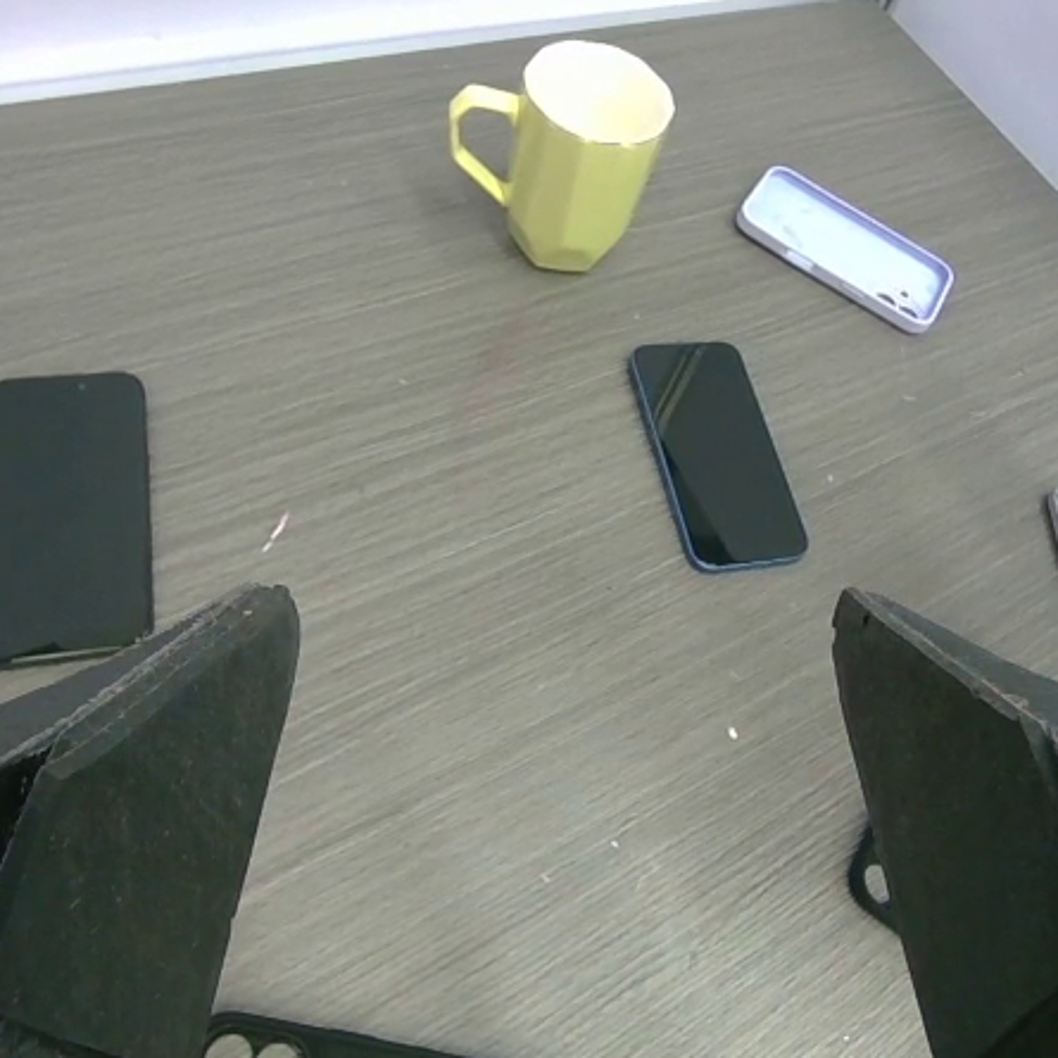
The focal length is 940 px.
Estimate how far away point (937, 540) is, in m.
0.536
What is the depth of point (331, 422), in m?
0.485
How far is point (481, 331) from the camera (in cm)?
53.8
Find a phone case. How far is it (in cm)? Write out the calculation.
Position in the image: (797, 219)
Edges: (751, 193), (941, 307)
Size in the image = sqrt((941 - 751)^2 + (307 - 193)^2) = 222 px
True size ≈ 15.3 cm
Depth = focal length * true size / size in the image = 940 * 15.3 / 222 = 64.8 cm
